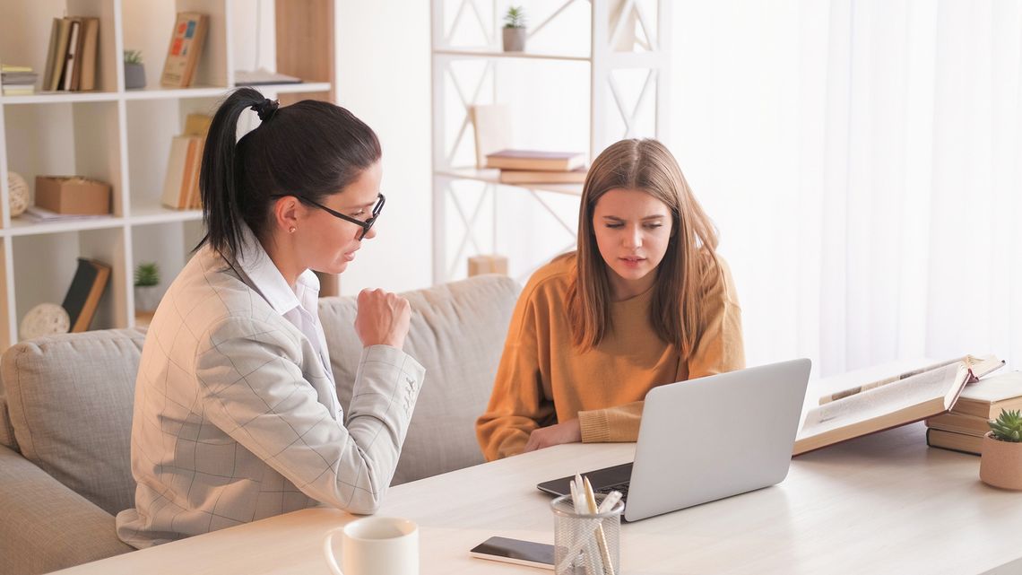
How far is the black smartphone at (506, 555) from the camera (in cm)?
137.9
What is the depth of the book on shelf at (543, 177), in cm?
331.4
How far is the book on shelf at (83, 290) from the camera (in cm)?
339.3
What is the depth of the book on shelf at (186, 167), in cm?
343.4
